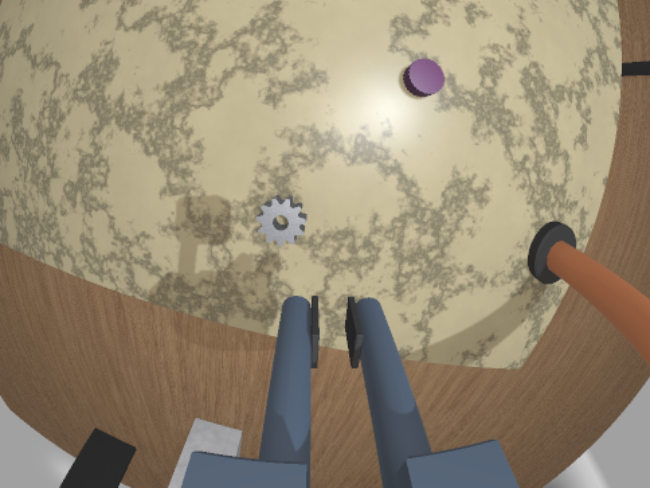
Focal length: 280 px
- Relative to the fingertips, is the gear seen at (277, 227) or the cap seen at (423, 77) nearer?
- the gear
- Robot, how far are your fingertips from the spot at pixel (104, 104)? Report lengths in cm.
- around 38.0 centimeters
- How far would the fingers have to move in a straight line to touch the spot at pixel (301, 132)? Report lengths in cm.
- around 22.3 centimeters
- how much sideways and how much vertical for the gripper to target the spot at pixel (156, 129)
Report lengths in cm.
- left 18.9 centimeters, then up 9.3 centimeters
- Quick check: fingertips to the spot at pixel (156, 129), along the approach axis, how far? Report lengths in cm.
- around 21.7 centimeters
